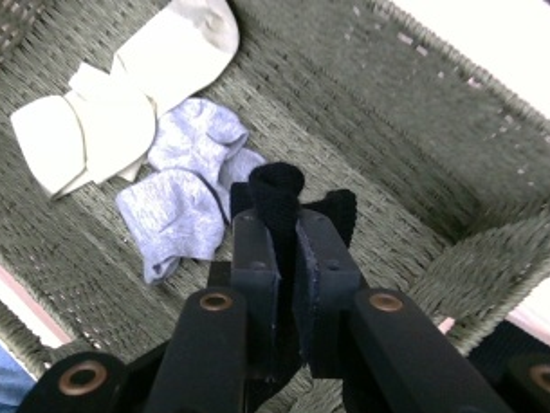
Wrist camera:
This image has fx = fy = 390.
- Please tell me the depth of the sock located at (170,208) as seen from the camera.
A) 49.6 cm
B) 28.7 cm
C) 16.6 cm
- B
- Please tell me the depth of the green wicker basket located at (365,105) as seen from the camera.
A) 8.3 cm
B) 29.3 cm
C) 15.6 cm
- B
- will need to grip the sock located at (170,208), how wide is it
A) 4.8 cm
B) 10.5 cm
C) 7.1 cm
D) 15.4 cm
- C
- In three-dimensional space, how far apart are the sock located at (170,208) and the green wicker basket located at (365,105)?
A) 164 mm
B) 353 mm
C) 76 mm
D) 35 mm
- A
